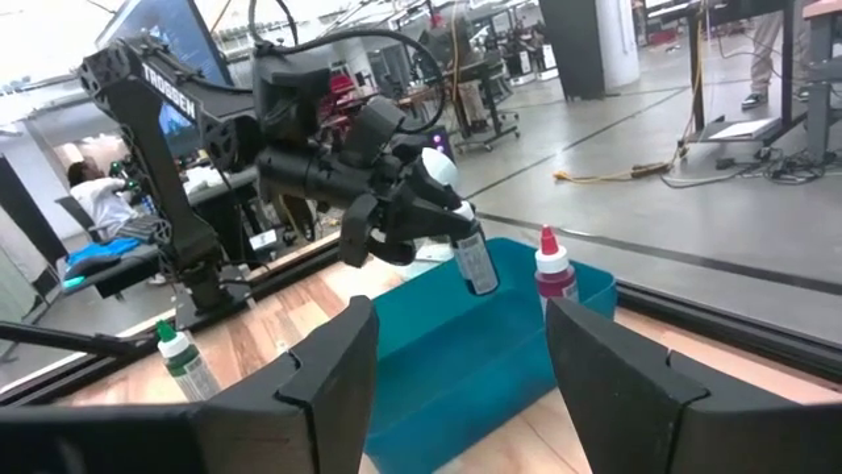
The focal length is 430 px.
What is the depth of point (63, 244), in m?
4.450
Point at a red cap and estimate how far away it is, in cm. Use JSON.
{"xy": [547, 237], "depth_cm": 37.4}
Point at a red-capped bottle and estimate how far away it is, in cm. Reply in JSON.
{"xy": [557, 274], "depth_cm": 37.4}
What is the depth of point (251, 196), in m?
1.261
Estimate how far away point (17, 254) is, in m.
4.249
